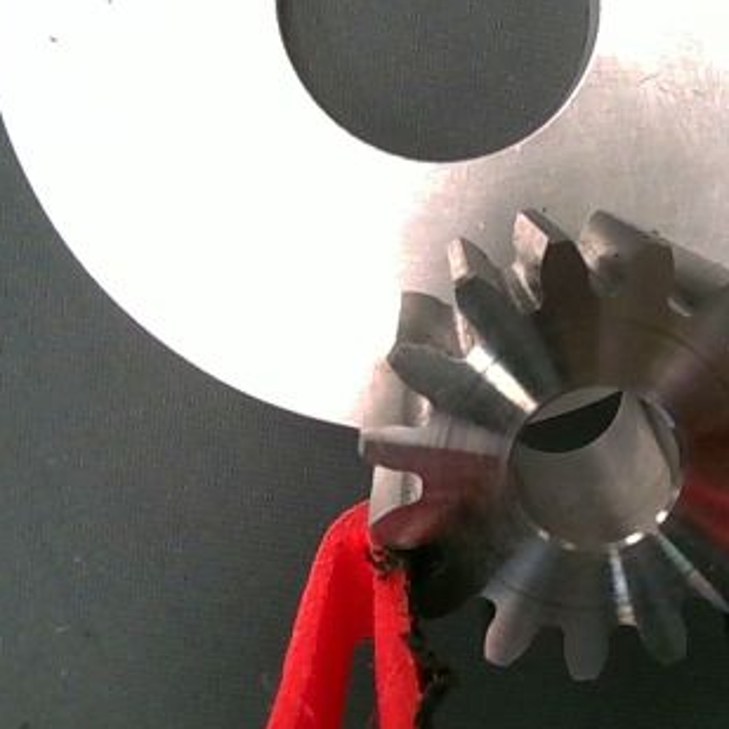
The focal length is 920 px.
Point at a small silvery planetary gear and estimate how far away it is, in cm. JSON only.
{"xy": [586, 527], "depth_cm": 8.7}
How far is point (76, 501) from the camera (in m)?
0.146
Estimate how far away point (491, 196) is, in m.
0.144
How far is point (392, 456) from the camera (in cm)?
8.2
